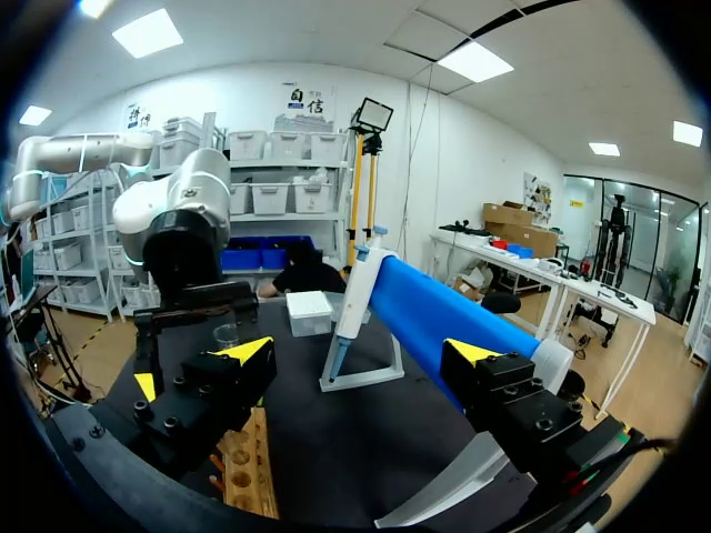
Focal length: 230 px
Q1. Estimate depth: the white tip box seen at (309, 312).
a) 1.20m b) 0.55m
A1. b

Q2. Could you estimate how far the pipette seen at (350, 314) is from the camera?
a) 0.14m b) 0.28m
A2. b

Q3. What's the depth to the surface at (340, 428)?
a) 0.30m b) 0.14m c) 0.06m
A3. a

